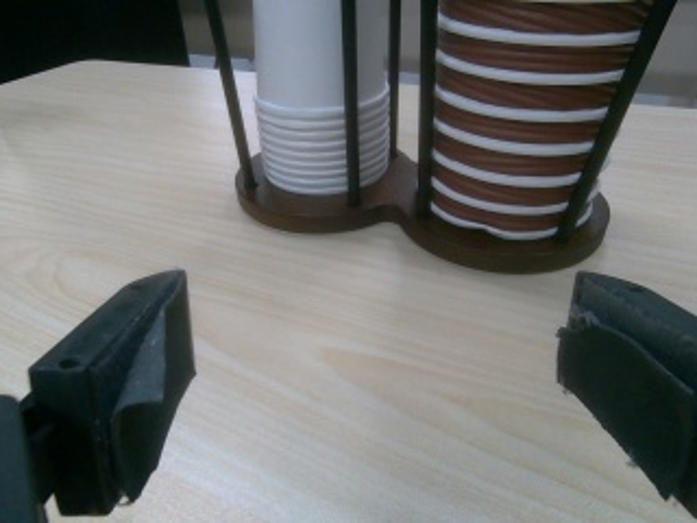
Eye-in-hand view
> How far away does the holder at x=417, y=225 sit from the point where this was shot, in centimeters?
Around 23.8 cm.
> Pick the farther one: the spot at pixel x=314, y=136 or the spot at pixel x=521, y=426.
The spot at pixel x=314, y=136.
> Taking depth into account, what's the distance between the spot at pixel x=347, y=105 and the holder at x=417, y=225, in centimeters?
Around 6.7 cm.
